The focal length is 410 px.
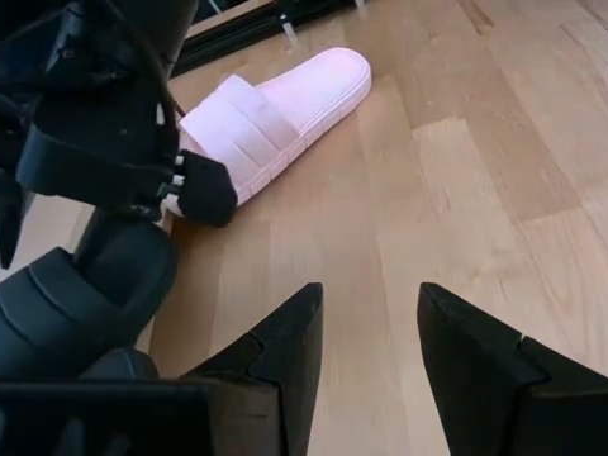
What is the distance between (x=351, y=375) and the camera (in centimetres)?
26.1

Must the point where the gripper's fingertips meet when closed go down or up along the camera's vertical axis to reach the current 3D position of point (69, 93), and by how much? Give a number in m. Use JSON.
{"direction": "up", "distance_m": 0.084}

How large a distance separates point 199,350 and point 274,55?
17.24 inches

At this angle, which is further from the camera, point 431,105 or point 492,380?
point 431,105

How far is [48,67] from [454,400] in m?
0.218

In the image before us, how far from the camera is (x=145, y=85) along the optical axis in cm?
21.8

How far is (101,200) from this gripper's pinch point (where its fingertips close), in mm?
150

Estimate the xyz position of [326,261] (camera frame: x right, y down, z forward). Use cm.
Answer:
(1.8, 2.7, 32.7)

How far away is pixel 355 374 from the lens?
10.27 inches

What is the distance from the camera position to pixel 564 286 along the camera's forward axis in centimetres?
23.8

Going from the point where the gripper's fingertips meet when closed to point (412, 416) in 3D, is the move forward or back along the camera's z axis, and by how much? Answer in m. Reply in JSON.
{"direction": "forward", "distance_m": 0.123}

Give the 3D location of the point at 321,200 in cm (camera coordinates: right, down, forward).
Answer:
(1.6, -2.5, 37.1)

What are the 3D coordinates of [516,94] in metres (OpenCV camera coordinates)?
(0.191, -0.120, 0.354)

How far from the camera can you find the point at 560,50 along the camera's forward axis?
366 mm

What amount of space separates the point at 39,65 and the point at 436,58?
371mm

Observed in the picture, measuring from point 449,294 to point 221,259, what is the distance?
305 millimetres

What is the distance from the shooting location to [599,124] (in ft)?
0.978

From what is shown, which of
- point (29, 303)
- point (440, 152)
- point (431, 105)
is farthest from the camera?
point (431, 105)

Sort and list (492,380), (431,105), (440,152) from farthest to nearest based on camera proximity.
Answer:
(431,105), (440,152), (492,380)

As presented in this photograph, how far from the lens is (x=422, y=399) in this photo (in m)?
0.234

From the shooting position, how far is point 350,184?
0.370m

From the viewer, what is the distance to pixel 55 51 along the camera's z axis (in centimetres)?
19.8

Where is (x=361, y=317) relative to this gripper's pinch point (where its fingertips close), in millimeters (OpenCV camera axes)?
(23, 42, 176)

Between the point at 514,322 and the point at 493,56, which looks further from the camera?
the point at 493,56

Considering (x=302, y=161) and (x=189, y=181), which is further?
(x=302, y=161)

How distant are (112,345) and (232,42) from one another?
0.533 metres

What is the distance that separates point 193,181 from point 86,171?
0.242 feet
